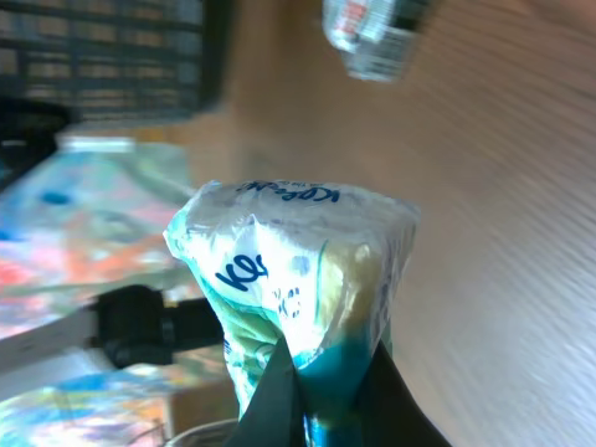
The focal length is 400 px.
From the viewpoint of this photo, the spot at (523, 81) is 15 centimeters away.
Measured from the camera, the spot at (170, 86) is 50 centimeters away.
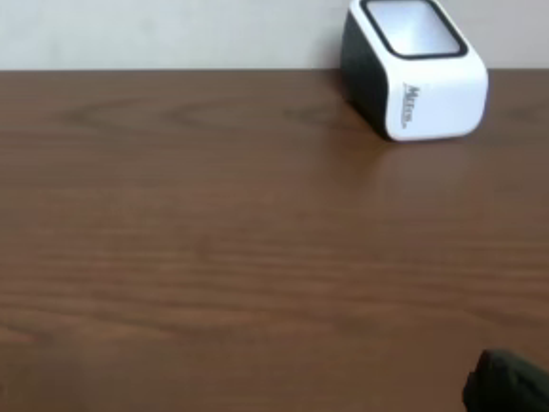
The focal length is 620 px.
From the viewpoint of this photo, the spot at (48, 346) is 30 centimeters away.
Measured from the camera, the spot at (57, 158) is 44 centimeters away.
